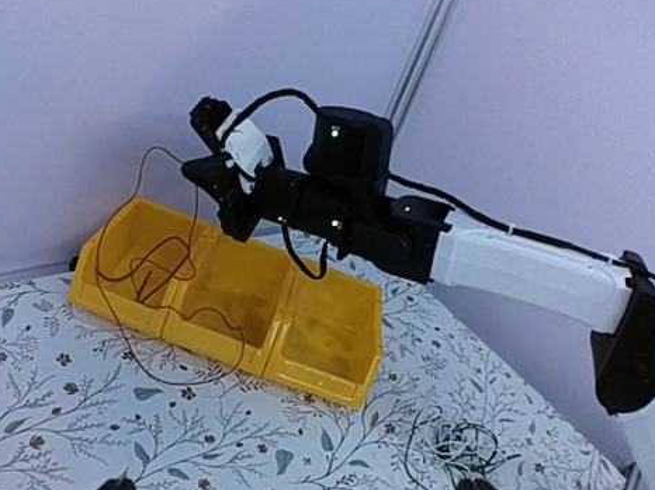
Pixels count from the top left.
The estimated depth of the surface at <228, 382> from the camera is 20.4 in.
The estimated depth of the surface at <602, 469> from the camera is 23.9 in.
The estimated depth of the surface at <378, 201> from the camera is 17.1 in.
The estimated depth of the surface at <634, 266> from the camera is 15.2 in.
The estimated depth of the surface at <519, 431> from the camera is 24.4 in.
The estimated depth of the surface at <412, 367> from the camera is 25.8 in.
